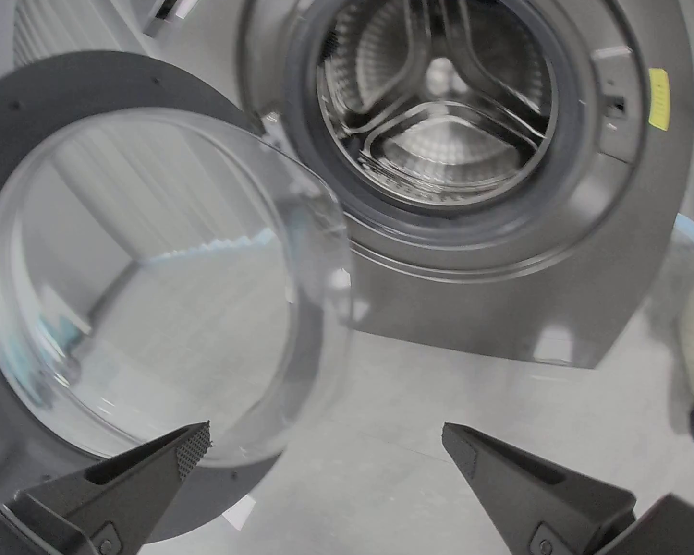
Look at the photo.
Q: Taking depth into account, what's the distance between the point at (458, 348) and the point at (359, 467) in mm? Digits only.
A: 326
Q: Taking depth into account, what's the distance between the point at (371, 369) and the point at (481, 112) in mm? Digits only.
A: 607
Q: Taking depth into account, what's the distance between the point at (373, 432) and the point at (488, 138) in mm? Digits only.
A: 652
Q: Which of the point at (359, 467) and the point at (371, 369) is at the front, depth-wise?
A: point at (359, 467)
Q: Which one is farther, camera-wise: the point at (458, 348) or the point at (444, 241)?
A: point at (458, 348)
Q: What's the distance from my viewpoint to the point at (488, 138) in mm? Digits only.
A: 452
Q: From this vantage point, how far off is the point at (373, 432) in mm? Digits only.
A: 468
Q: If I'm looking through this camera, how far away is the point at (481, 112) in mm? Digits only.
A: 419
